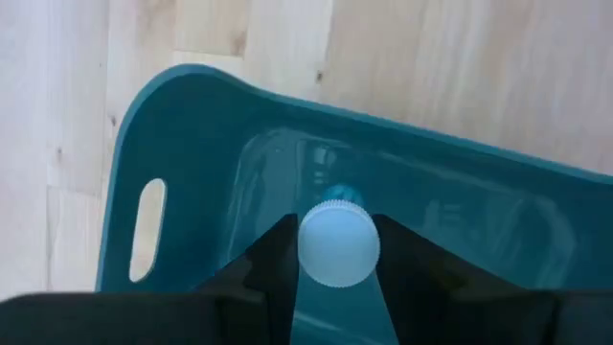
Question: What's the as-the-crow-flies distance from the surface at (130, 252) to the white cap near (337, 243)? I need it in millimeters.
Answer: 87 millimeters

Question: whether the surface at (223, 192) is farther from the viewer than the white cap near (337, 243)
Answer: Yes

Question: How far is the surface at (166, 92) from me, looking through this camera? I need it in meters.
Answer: 0.104 meters

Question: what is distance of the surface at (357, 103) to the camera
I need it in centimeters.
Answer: 16.6 centimeters

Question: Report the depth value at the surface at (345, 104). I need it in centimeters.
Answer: 16.7 centimeters

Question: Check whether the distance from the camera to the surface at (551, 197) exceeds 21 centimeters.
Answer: No

